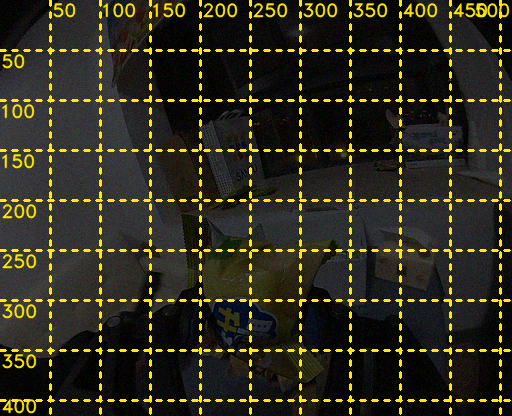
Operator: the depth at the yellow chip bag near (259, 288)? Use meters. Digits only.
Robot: 0.084
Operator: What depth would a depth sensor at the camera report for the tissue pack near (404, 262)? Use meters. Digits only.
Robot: 0.292
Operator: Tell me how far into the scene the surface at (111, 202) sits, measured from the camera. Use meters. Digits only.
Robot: 1.182
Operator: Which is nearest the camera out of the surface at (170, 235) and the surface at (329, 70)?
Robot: surface at (329, 70)
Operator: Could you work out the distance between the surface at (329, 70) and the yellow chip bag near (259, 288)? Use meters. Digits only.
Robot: 1.036
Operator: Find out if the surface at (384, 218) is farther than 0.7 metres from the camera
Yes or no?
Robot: No.
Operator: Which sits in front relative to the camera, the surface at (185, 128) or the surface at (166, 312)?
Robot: surface at (166, 312)
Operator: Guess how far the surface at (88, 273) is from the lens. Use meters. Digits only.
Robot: 0.911
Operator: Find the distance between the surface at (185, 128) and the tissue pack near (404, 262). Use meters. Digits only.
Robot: 1.400
